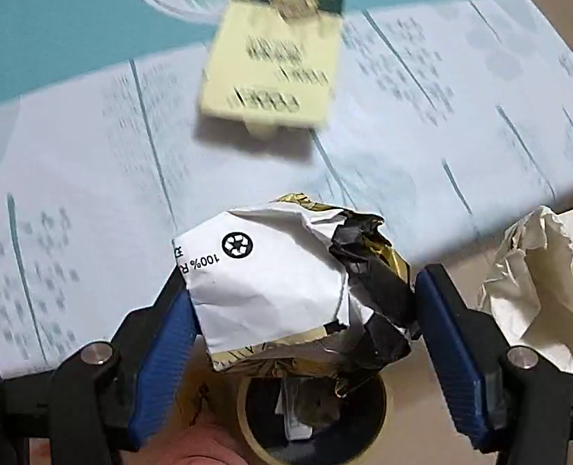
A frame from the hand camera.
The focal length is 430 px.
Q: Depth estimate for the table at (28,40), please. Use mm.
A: 301 millimeters.
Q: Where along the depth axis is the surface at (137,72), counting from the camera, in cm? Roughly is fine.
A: 30 centimeters.
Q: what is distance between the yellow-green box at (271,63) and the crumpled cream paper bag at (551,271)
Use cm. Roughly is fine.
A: 21 centimeters.
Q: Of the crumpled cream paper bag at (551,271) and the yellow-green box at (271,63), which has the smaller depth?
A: The crumpled cream paper bag.
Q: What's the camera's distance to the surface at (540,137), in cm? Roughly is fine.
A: 31 centimeters.
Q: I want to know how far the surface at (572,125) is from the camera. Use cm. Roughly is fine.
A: 32 centimeters.
